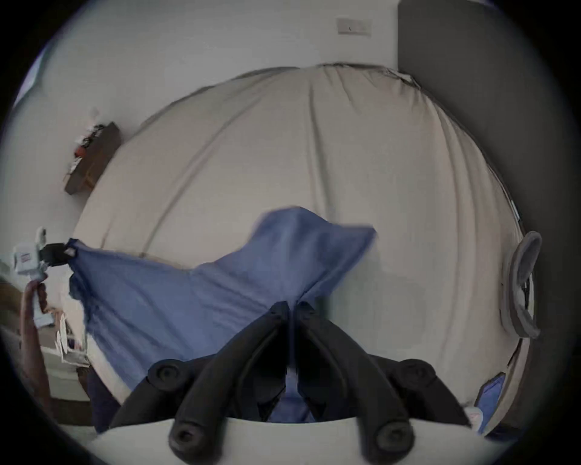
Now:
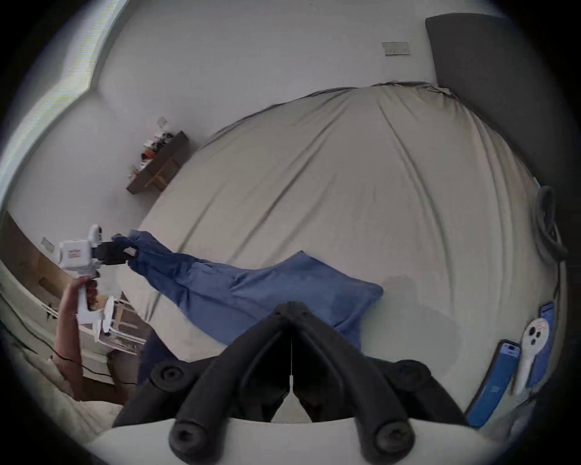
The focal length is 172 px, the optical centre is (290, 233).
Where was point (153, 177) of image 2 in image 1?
[85, 176]
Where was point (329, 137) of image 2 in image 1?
[230, 135]
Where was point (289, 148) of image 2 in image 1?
[185, 151]
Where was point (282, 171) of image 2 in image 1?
[166, 188]
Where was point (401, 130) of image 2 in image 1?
[326, 123]
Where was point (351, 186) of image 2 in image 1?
[225, 220]
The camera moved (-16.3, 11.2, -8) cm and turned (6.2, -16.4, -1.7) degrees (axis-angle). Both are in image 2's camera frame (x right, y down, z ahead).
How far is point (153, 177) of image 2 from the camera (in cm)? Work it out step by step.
In image 1: (85, 176)
Lens distortion: too large to triangulate
Depth ≈ 122.2 cm
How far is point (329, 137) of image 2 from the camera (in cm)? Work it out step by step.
In image 1: (230, 135)
Lens distortion: too large to triangulate
Depth ≈ 51.8 cm
